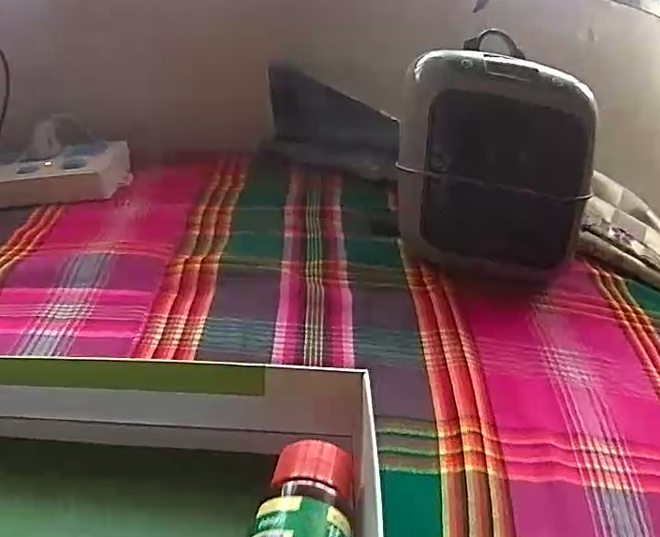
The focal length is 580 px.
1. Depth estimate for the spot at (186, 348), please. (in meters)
0.269 meters
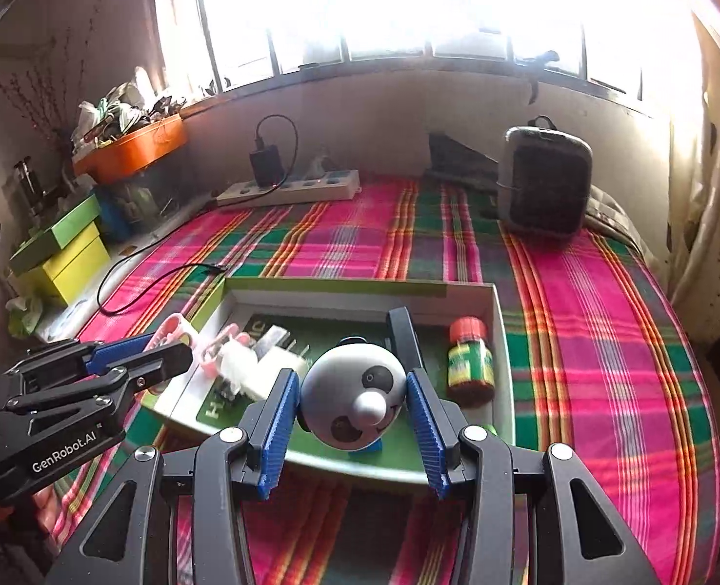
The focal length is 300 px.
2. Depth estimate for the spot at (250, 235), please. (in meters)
0.402 meters
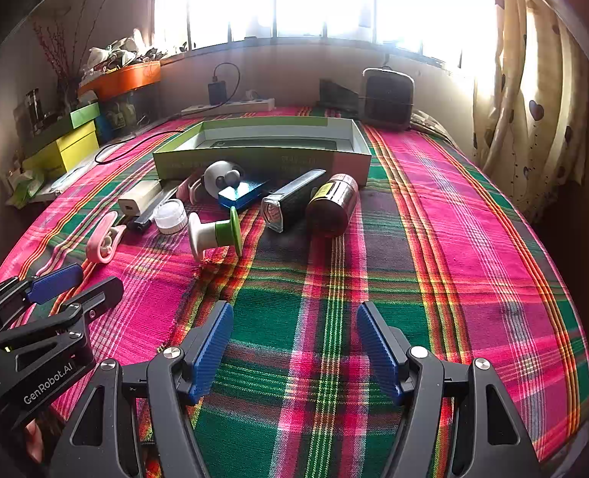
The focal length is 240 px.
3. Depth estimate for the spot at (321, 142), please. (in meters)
0.318 meters
